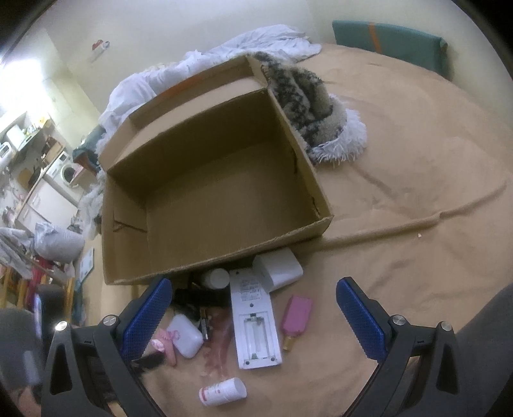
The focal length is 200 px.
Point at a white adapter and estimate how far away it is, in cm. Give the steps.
Pixel: (279, 269)
Endpoints: (257, 277), (296, 259)
Size in the image = sqrt((296 - 257)^2 + (277 - 259)^2) = 43 px
Actual size ≈ 4.9 cm
Depth = focal length * actual size / size in the image = 200 * 4.9 / 43 = 22.8 cm
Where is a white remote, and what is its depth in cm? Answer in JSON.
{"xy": [256, 324], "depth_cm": 19.1}
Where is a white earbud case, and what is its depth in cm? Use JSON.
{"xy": [186, 334], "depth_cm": 20.1}
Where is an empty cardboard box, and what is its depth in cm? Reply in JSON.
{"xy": [208, 199], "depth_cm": 30.2}
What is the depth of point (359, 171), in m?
0.27
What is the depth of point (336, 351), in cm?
15.9
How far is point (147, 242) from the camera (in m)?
0.31
